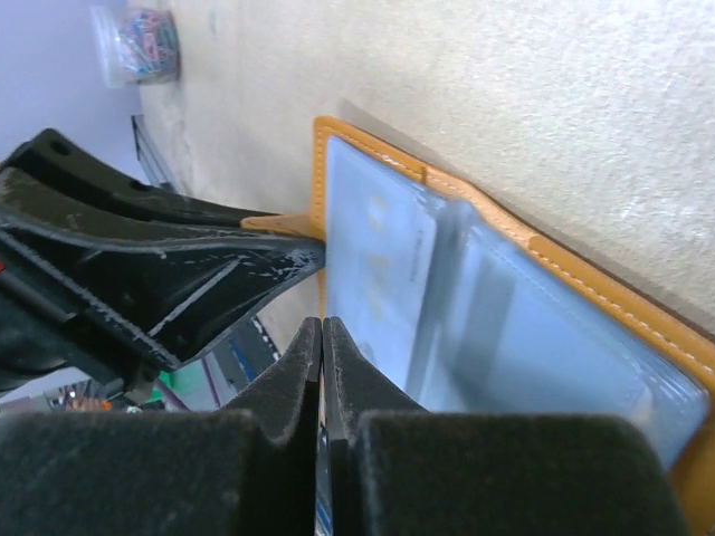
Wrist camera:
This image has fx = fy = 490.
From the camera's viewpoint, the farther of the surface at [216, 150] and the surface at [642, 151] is the surface at [216, 150].
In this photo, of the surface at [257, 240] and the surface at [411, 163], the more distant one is the surface at [257, 240].
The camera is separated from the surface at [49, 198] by 6 in.
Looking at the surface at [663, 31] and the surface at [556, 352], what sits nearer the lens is the surface at [663, 31].
